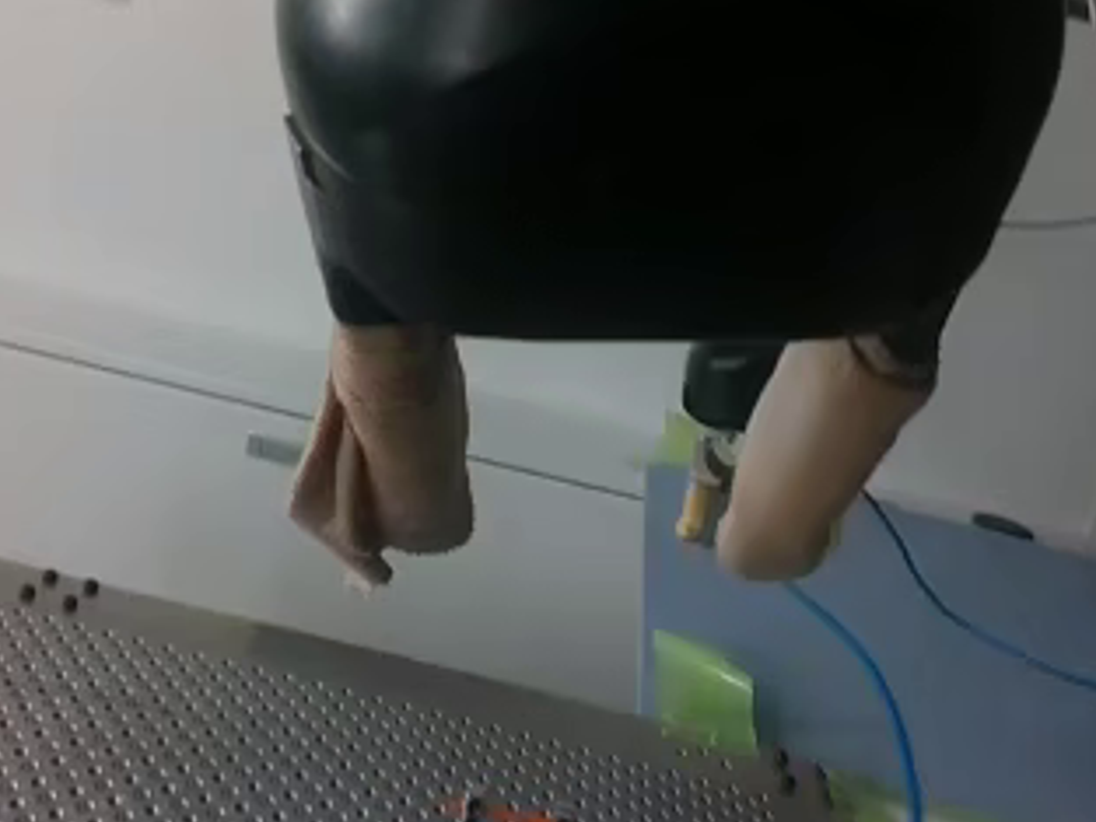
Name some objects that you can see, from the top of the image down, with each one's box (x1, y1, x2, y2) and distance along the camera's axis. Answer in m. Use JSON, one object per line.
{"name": "green tape", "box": [651, 413, 700, 469], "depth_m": 1.244}
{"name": "green tape", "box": [651, 630, 756, 756], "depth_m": 0.786}

